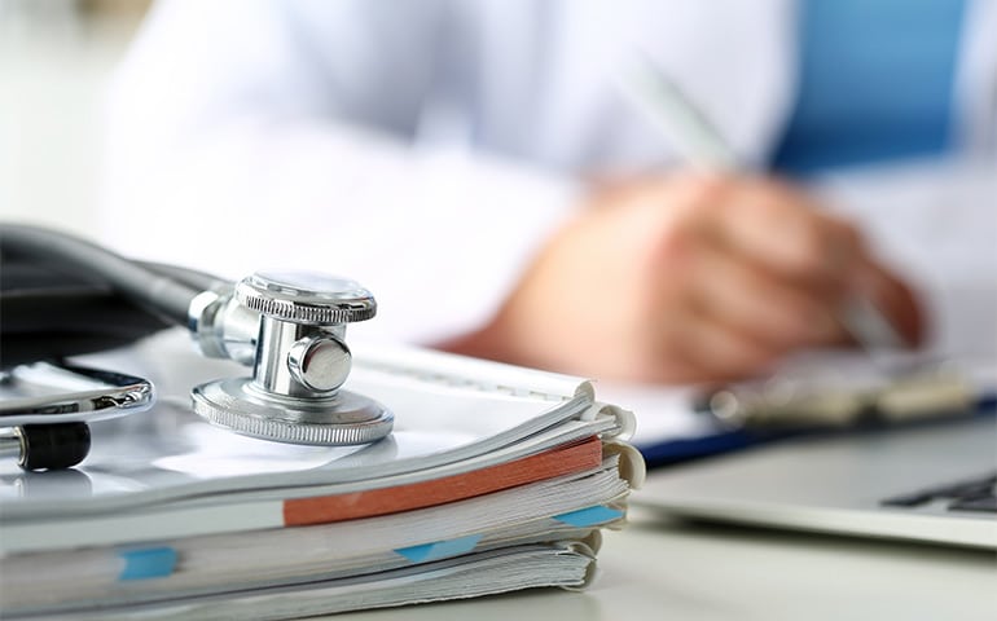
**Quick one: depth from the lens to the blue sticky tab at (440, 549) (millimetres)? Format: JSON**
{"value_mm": 371}

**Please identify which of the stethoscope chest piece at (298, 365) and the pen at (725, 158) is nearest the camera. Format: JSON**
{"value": "stethoscope chest piece"}

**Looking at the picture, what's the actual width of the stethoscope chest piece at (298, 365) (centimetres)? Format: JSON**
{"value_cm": 4.0}

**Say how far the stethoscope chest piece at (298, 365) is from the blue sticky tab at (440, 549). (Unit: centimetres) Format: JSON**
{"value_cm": 4.6}

